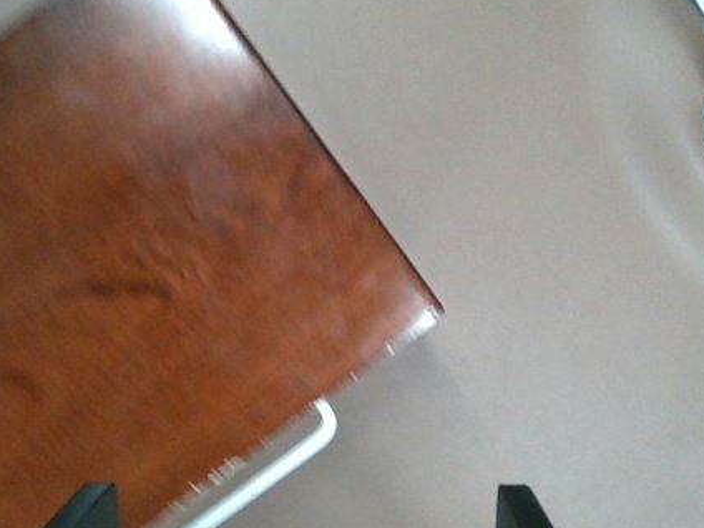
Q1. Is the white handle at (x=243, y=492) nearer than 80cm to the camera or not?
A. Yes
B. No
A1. A

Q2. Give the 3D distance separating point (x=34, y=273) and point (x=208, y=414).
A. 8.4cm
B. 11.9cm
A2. B

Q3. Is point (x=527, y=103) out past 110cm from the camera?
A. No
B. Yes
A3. A

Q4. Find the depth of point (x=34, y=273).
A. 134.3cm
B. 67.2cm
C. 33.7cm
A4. C

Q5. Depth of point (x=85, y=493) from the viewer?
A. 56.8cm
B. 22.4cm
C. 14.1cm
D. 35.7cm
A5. C

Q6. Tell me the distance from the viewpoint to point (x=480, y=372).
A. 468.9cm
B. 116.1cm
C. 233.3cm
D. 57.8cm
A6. D

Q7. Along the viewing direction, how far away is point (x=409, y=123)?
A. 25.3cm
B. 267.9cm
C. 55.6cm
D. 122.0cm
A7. C

